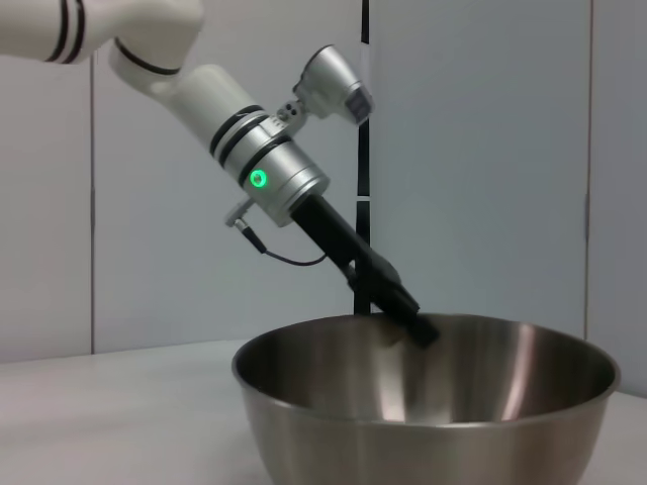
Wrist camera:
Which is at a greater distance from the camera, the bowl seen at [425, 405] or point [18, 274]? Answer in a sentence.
Of the bowl seen at [425, 405] and point [18, 274], the one farther from the camera is point [18, 274].
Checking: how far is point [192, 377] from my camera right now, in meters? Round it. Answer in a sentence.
From where the picture was taken, point [192, 377] is about 0.69 m away.
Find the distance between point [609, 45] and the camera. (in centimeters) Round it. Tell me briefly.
Looking through the camera, point [609, 45] is about 63 cm away.
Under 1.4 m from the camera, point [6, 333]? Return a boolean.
True
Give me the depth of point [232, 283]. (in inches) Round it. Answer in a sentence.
In this image, the depth of point [232, 283] is roughly 34 in.
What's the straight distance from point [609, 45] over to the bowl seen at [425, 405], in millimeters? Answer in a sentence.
The segment joining point [609, 45] and the bowl seen at [425, 405] has a length of 419 mm.
